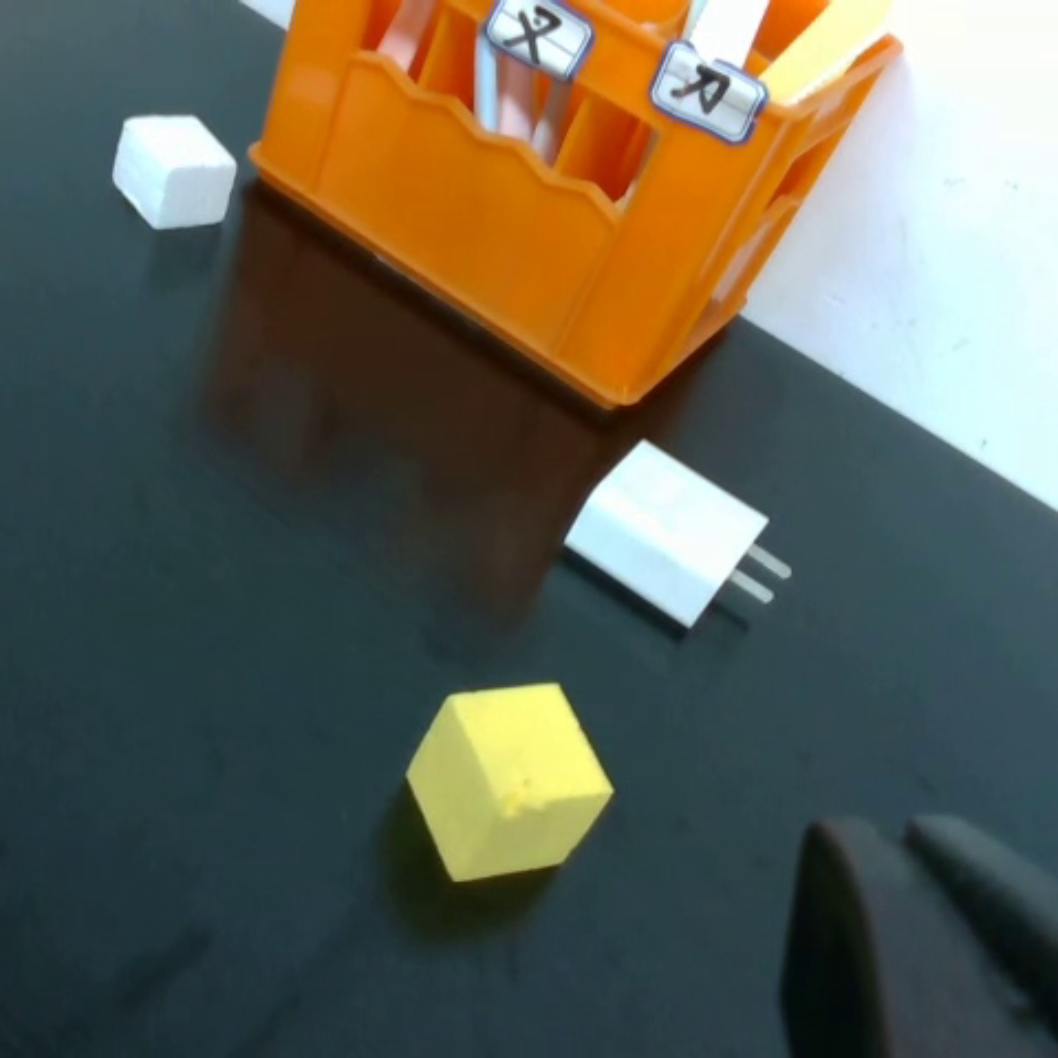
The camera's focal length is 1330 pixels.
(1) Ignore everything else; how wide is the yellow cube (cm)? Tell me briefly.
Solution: That'd be about 4.9cm.
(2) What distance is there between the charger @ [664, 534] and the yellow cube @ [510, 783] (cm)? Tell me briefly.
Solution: 13.7cm or so.
